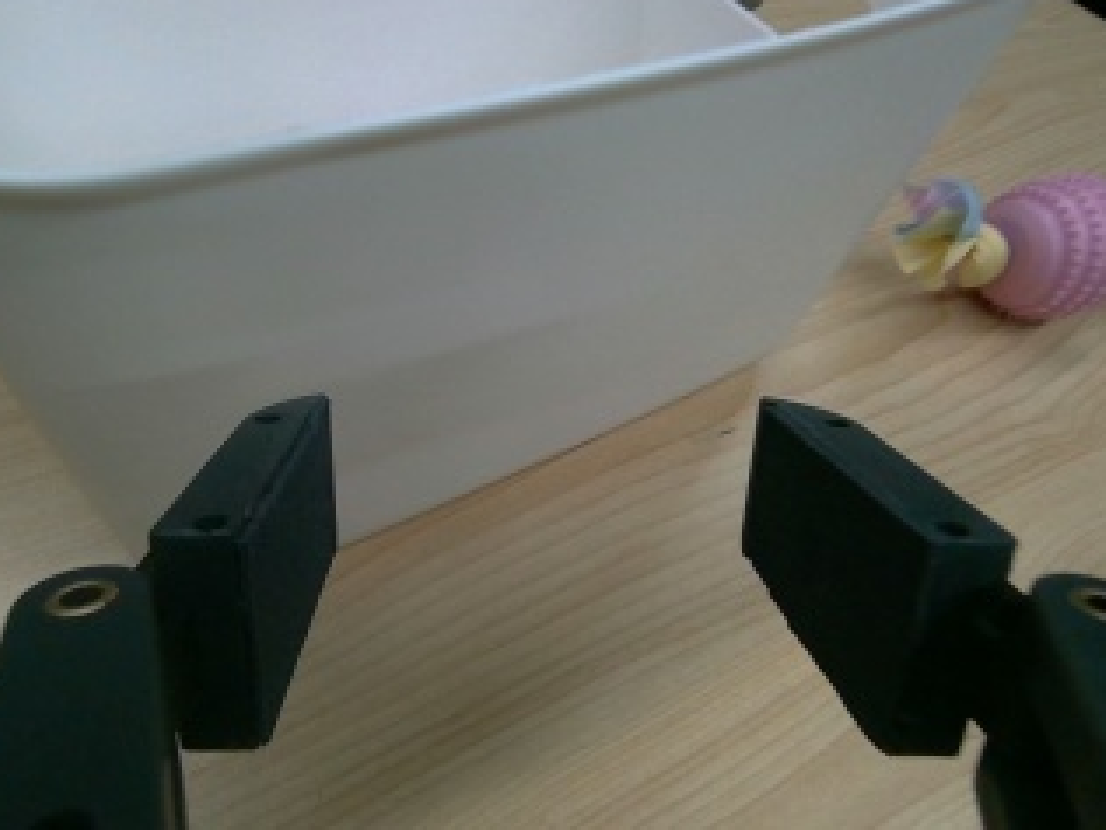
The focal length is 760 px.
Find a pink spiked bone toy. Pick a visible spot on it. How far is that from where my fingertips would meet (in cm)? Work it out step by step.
Where the fingertips would meet: pixel (534, 460), depth ≈ 11.4 cm
Pink spiked bone toy: pixel (1058, 250), depth ≈ 28.2 cm
Ahead = object depth - fingertip depth = 28.2 - 11.4 = 16.8 cm
Right of the fingertips ≈ 21.1 cm
Down from the fingertips ≈ -6.7 cm
Total distance = sqrt(ahead^2 + right^2 + down^2) = sqrt(16.8^2 + 21.1^2 + (-6.7)^2) = 27.8 cm
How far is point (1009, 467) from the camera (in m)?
0.274
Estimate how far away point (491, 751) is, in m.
0.201
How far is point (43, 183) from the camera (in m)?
0.077
